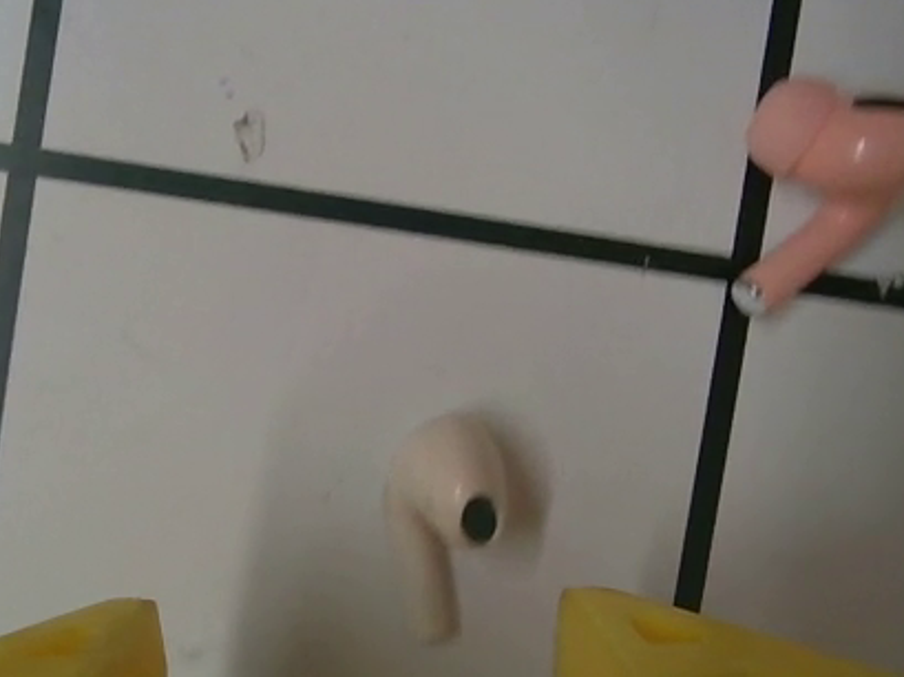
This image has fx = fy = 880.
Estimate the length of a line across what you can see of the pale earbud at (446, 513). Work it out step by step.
Actual span ~ 3.2 cm
Edge pixels: (446, 417), (446, 640)
Span in pixels = 640 - 417 = 223 px
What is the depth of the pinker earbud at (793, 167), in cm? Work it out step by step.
Actual span ~ 2.1 cm
Edge pixels: (750, 125), (865, 236)
Span in pixels = sqrt((865 - 750)**2 + (236 - 125)**2) = 160 px
Depth = focal length * actual span / span in pixels = 880 * 2.1 / 160 = 11.6 cm
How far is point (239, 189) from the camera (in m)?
0.12
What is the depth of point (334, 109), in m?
0.12
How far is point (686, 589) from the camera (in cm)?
12.2
